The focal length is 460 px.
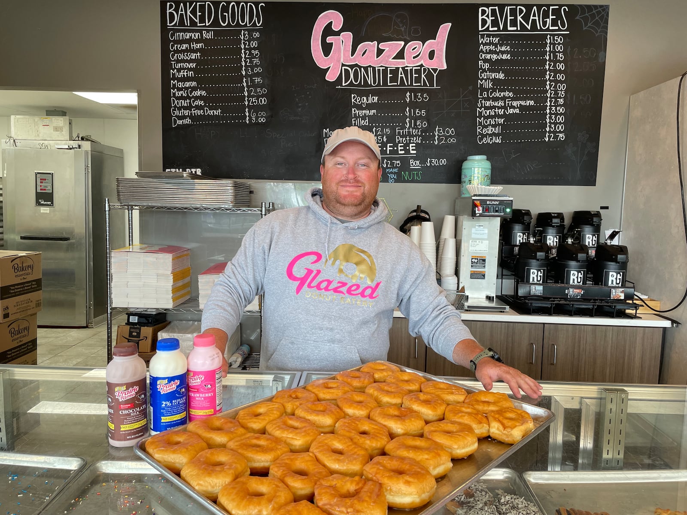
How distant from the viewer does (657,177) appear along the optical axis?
3131 millimetres

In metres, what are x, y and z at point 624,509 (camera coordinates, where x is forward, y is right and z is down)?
(0.89, 0.55, 0.49)

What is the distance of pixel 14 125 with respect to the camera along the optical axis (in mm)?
6121

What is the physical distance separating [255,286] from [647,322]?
2.46m

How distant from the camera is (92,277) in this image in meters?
5.85

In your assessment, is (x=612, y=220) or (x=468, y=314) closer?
(x=468, y=314)

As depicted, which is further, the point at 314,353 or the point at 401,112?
the point at 401,112

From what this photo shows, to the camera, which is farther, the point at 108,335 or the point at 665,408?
the point at 108,335

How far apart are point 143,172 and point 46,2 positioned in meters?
1.85

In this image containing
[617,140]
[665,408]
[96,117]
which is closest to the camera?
[665,408]

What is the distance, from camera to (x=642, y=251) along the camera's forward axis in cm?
329

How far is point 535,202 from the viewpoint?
3615 millimetres

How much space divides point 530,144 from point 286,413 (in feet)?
10.5

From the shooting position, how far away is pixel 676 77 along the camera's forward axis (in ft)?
11.3

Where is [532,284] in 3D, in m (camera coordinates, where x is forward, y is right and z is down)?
(2.95, 1.21, 0.17)

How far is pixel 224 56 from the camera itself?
3.64 metres

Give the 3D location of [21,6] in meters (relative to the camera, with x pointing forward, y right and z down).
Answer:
(3.69, -2.57, -2.01)

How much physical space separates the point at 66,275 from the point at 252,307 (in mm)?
3815

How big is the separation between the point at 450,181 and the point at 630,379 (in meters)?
1.83

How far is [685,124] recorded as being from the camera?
2.81 metres

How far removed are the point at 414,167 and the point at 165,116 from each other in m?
2.03

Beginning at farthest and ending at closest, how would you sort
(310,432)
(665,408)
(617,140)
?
(617,140) > (665,408) > (310,432)

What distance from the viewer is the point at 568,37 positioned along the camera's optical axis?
352cm
